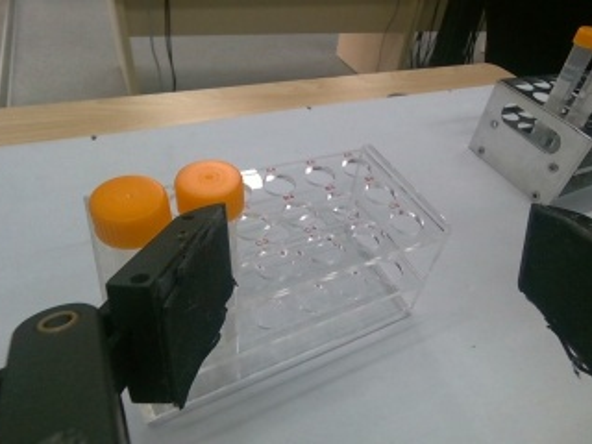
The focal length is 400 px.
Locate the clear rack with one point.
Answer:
[332, 241]

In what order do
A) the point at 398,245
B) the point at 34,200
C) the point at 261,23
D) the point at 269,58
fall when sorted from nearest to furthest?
the point at 398,245 → the point at 34,200 → the point at 261,23 → the point at 269,58

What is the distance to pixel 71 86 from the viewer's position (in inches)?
70.30

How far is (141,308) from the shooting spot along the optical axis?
0.214 ft

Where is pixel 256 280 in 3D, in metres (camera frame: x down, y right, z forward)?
(0.024, -0.016, 0.166)

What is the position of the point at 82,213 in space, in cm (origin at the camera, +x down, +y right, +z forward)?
(-0.6, -14.1, 28.1)

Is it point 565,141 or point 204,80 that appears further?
point 204,80

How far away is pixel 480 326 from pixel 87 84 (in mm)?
1975

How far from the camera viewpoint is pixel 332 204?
0.203 metres

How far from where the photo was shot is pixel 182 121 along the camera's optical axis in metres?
0.414

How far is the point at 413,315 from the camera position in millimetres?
241

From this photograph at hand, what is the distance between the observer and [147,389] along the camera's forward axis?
70mm

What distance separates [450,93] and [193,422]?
45.4cm

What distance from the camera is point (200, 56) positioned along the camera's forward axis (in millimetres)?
2149

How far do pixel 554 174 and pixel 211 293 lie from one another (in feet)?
1.080

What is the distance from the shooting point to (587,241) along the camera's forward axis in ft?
0.241

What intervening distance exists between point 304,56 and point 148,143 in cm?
214.5

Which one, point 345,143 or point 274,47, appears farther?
point 274,47
